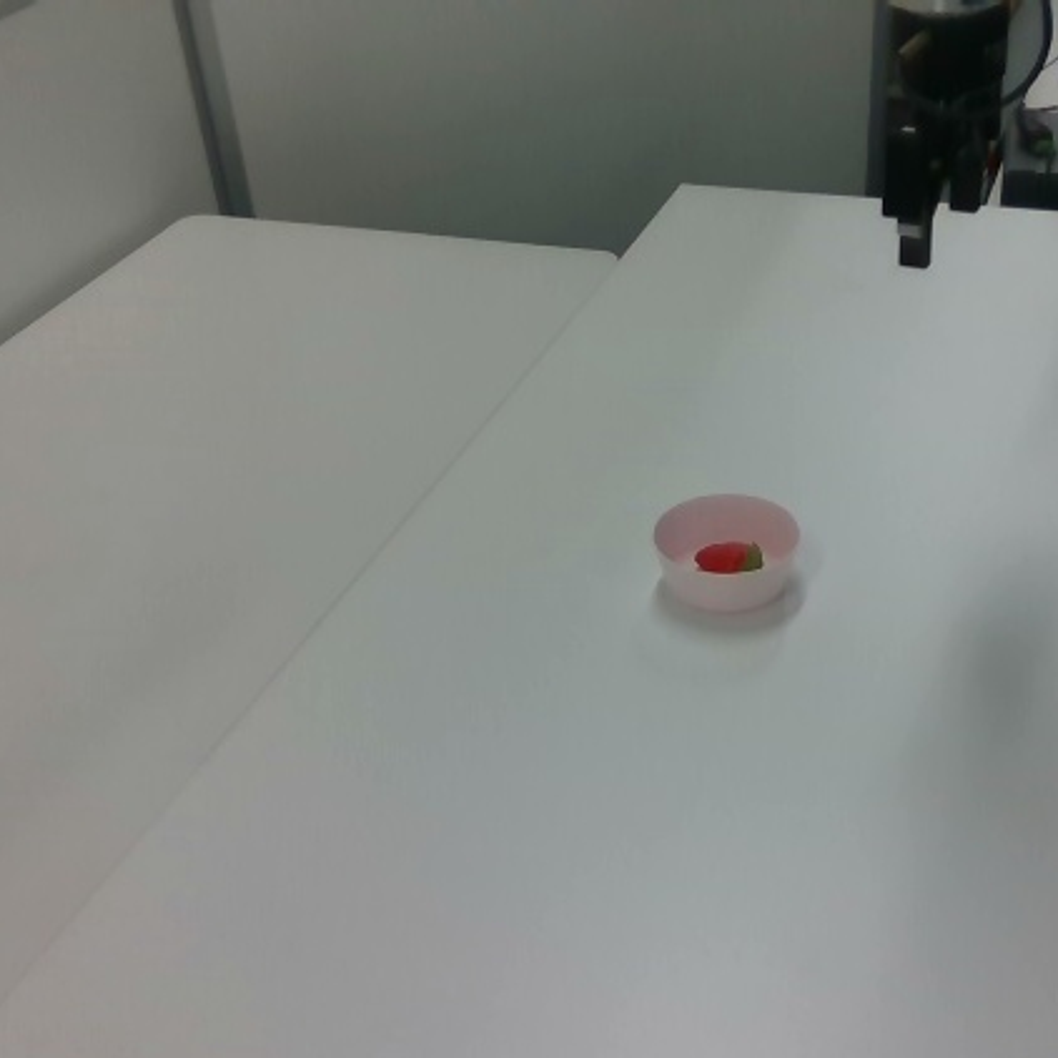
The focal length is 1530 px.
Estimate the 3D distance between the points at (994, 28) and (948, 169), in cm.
9.1
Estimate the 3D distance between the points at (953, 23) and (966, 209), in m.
0.172
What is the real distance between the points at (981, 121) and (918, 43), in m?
0.089
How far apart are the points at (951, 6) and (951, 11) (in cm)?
1.4
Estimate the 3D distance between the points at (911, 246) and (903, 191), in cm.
3.7
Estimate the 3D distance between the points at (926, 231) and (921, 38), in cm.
12.5
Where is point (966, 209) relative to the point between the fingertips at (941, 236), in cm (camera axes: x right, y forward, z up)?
2.4, 2.6, 2.6
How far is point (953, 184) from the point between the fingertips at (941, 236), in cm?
4.9
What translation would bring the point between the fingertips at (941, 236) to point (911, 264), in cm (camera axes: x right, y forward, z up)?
-2.8, -3.1, -2.6
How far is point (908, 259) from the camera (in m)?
1.048
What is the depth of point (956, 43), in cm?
96.6
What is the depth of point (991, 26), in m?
0.965
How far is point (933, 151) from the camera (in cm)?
101.6
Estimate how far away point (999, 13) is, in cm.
97.3
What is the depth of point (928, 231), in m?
1.034
